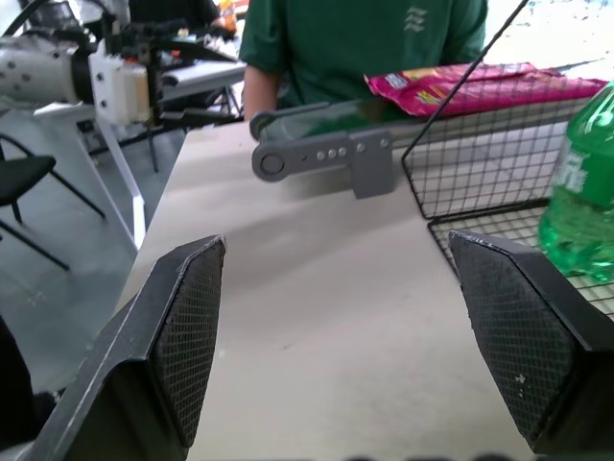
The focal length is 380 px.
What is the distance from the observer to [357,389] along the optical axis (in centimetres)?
22.2

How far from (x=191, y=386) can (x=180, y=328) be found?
12 millimetres

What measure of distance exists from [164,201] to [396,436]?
37.9 centimetres

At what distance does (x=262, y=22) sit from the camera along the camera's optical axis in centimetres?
78.7

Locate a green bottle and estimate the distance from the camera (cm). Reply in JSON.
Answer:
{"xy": [579, 191], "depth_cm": 23.3}

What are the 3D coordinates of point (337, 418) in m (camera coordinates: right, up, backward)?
(0.020, -0.105, -0.210)

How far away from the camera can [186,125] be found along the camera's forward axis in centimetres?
41.9

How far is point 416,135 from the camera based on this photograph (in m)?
0.376

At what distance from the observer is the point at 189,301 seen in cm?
7.3

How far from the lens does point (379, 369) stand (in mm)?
229

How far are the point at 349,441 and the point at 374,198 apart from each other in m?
0.245

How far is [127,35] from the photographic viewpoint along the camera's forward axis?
315mm

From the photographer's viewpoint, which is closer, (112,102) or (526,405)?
(526,405)

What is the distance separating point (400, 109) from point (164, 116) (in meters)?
0.249

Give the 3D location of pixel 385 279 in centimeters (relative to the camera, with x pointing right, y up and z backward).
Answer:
(6.5, -3.9, -29.2)

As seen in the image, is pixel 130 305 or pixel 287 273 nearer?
pixel 130 305

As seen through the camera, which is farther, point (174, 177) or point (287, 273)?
point (174, 177)

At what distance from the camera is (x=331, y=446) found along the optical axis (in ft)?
0.651
